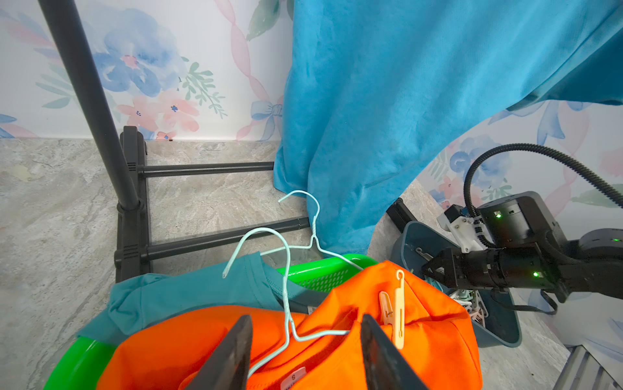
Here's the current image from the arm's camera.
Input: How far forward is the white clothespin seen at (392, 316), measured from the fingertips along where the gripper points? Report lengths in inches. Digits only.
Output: 4.1
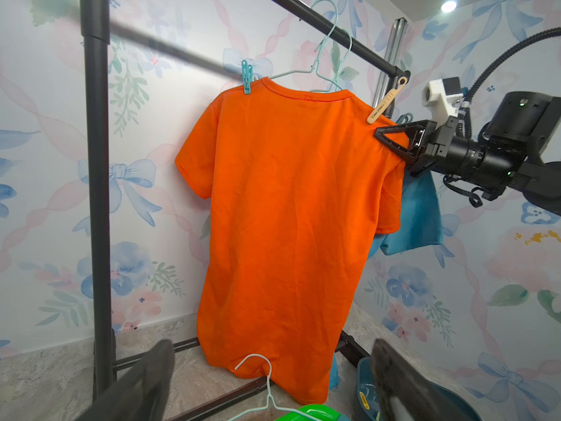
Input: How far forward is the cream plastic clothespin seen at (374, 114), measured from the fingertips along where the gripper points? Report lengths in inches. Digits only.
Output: 14.3
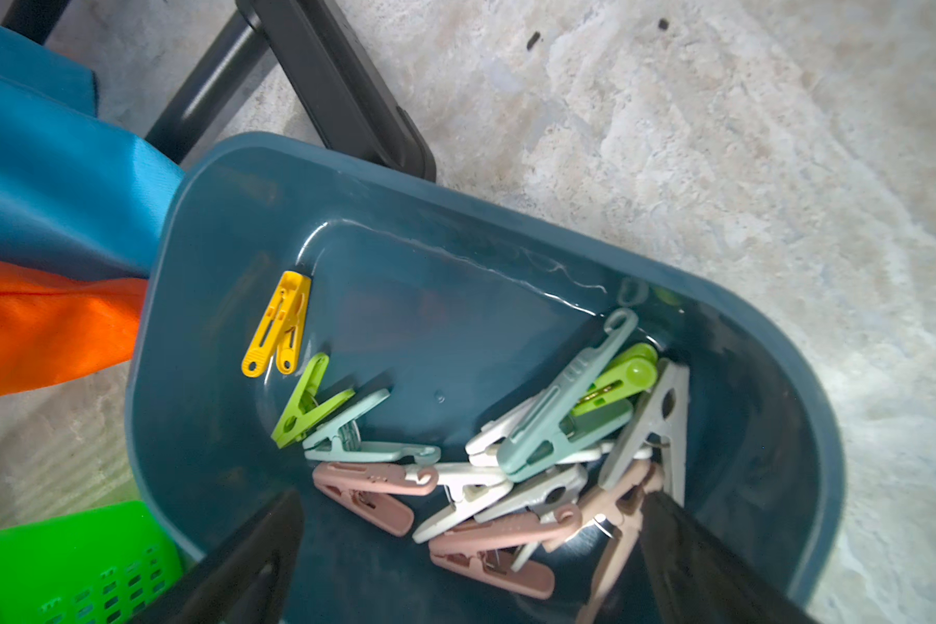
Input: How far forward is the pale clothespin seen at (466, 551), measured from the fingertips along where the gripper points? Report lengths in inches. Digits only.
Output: 1.3
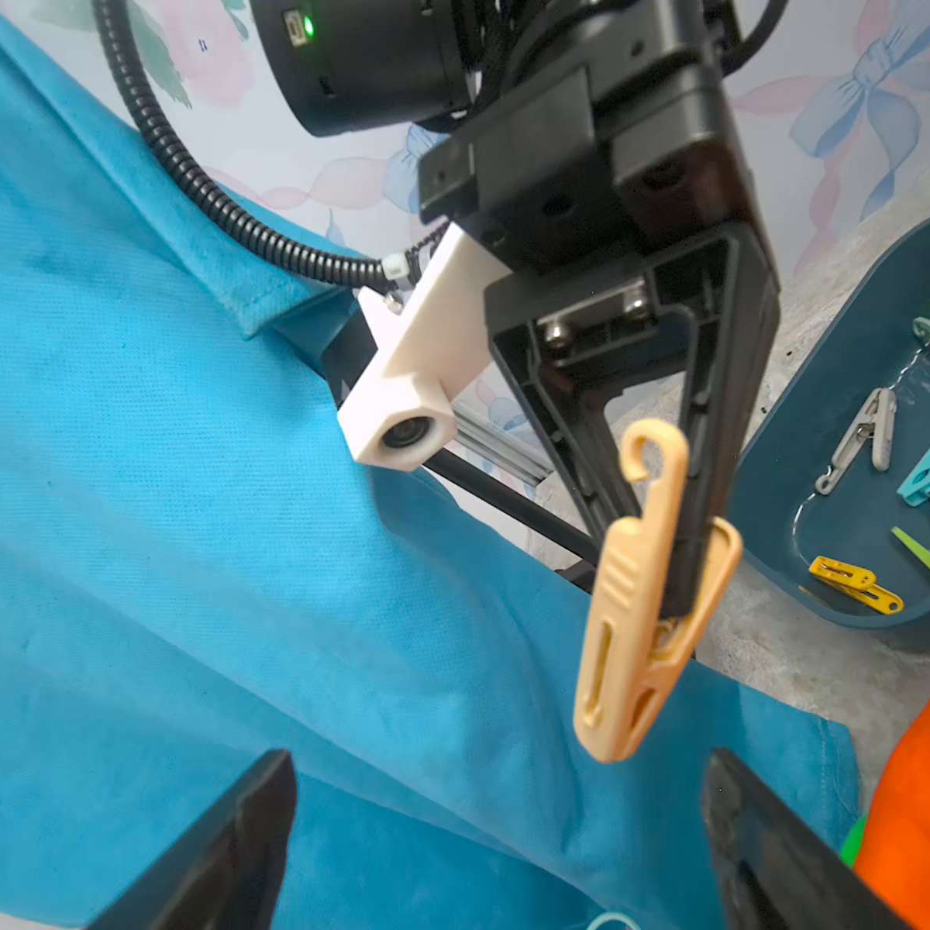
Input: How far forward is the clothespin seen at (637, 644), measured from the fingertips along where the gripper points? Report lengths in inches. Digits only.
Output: 0.7
